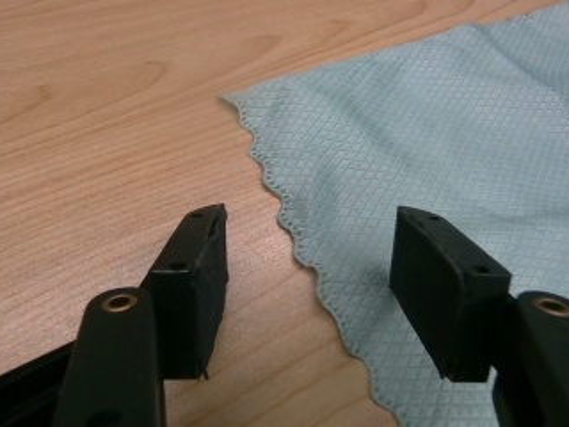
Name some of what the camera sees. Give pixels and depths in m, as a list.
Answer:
- cloth (447, 143): 0.147 m

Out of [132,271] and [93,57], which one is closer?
[132,271]

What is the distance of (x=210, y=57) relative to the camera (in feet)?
0.501

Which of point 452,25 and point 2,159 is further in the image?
point 452,25

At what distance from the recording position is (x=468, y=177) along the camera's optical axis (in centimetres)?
14.0

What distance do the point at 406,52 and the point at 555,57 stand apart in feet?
0.249

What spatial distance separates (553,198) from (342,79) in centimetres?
8.9

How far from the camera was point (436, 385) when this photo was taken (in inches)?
3.99

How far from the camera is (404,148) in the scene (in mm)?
142

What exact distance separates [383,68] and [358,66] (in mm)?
11

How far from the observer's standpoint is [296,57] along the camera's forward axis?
0.524ft

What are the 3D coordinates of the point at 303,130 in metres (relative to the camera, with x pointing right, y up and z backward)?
(0.007, 0.030, -0.140)

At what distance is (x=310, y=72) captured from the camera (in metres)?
0.156

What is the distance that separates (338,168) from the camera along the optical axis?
0.437 feet

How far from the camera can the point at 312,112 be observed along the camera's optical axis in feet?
0.474

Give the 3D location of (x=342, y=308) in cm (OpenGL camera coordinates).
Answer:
(1.6, -2.7, -10.8)

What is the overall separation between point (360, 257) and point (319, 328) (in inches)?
1.01

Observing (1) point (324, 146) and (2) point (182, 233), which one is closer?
(2) point (182, 233)
